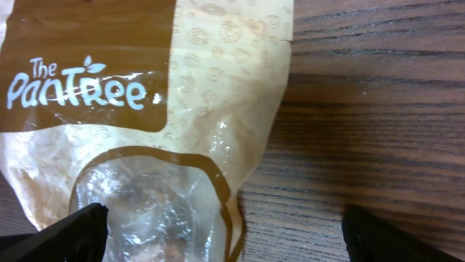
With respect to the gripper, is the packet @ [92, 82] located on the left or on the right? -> left
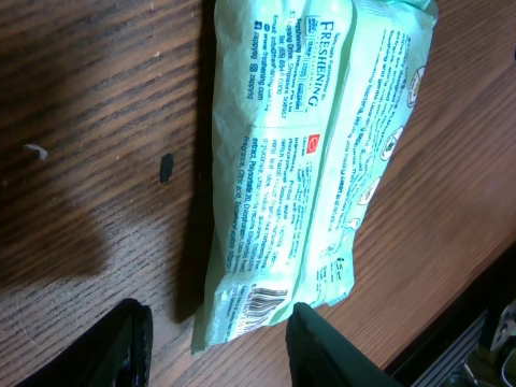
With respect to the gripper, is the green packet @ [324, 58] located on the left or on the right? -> right
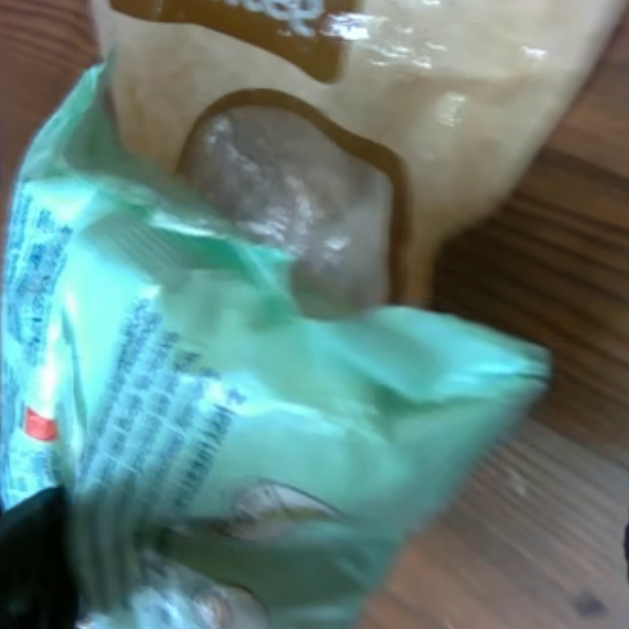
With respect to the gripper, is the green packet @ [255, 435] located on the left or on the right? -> left
